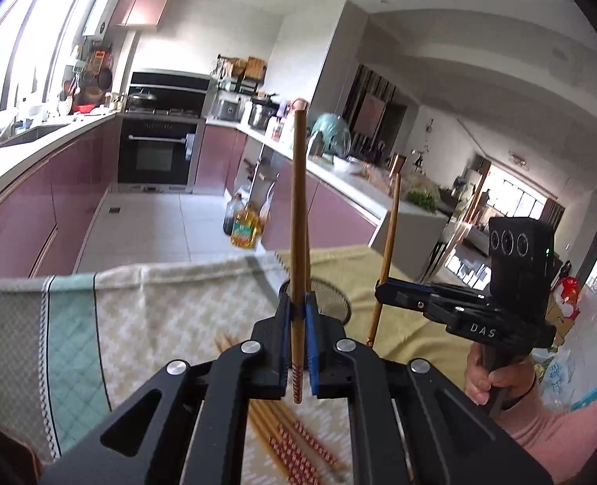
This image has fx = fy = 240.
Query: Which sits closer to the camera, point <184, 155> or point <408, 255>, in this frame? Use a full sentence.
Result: Weighing point <184, 155> against point <408, 255> for camera distance, the nearer is point <408, 255>.
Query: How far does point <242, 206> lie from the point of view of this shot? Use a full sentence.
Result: Relative to the camera, point <242, 206> sits at a depth of 183 centimetres.
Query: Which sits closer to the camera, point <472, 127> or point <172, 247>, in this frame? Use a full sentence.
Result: In the comparison between point <472, 127> and point <172, 247>, the closer to the camera is point <172, 247>.
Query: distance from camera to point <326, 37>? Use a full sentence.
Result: From where the picture was taken, point <326, 37> is about 145 centimetres away.
